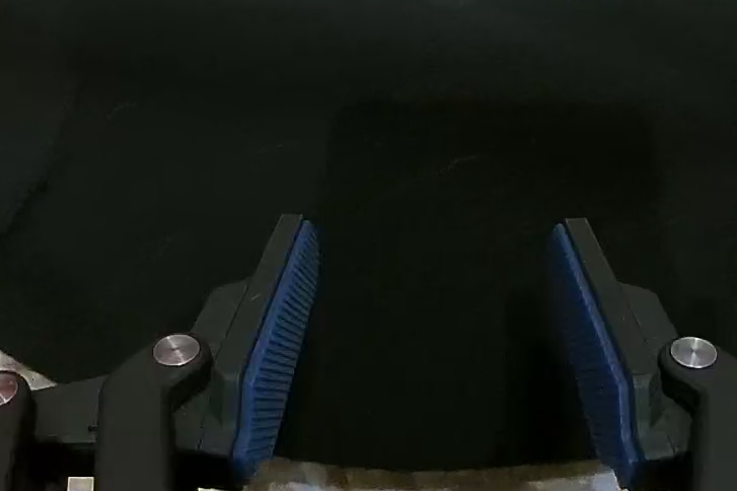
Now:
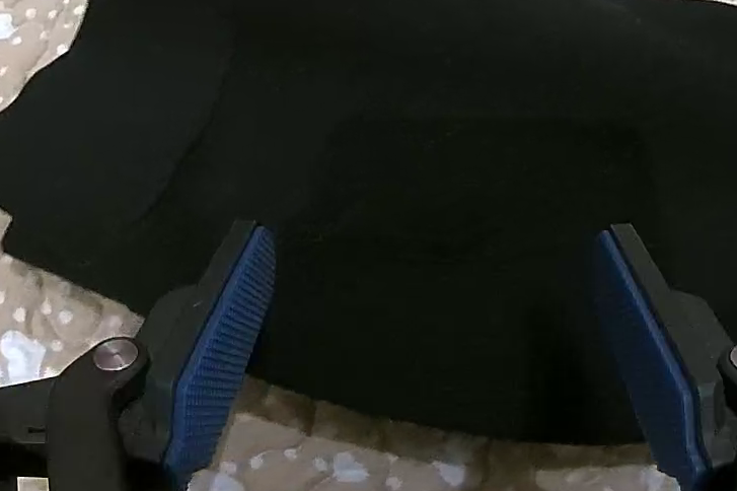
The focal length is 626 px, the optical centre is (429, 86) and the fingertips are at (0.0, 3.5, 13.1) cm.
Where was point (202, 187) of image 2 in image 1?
[45, 226]
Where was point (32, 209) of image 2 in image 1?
out of view
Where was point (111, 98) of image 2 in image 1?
out of view
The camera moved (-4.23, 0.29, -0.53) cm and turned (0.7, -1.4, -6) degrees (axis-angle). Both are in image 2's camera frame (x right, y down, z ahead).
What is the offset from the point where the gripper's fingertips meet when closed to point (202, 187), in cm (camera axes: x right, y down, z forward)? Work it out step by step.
In image 1: (45, 226)
Lens distortion: too large to triangulate
Estimated depth ≈ 14.1 cm
Right of the camera ≈ -5.4 cm
Down from the camera ≈ 2.4 cm
Offset = (right, down, depth) − fingertips = (-5.4, 2.4, 14.1) − (0.0, 3.5, 13.1) = (-5.4, -1.1, 1.0) cm
Is that point where the fingertips would close? no
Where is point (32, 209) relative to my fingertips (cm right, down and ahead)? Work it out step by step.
In image 1: out of view, so can't triangulate
Estimated depth ≈ 12.1 cm
Right of the camera ≈ -9.1 cm
Down from the camera ≈ 2.8 cm
Offset = (right, down, depth) − fingertips = (-9.1, 2.8, 12.1) − (0.0, 3.5, 13.1) = (-9.1, -0.7, -1.0) cm
Is that point where the fingertips would close? no
